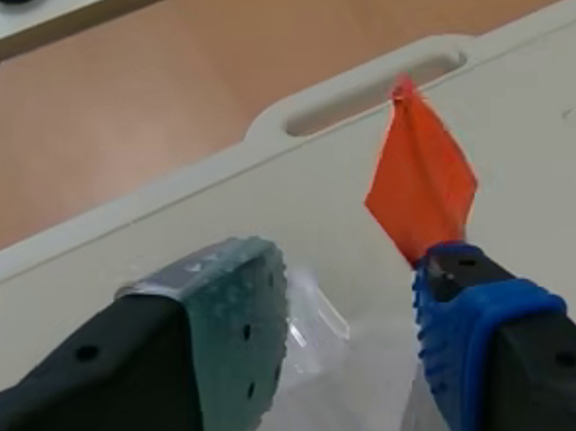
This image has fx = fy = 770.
From the viewpoint of this shot, is the spot at (x=446, y=32) under 200 cm away? Answer: Yep.
how far is the spot at (x=157, y=324) from the spot at (x=446, y=32) in real life
(in centimeters) No need to be exact. Answer: 69
Would you say the spot at (x=96, y=192) is behind the spot at (x=157, y=324), depth-wise, from the camera's view? Answer: Yep.
the spot at (x=38, y=389) further from lens than the spot at (x=225, y=235) Answer: Nope.
